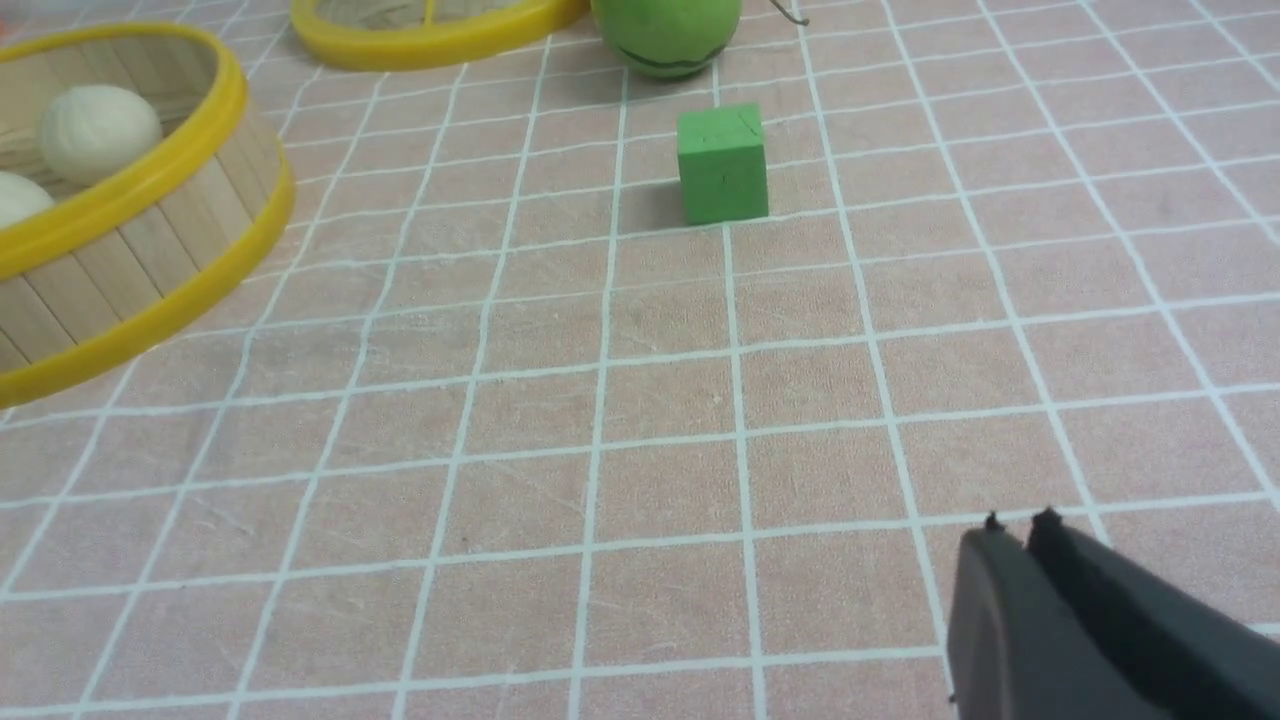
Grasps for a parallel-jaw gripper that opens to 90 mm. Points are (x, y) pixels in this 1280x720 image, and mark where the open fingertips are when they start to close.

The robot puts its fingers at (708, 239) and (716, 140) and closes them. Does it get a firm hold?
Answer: Yes

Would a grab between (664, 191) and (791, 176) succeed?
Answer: Yes

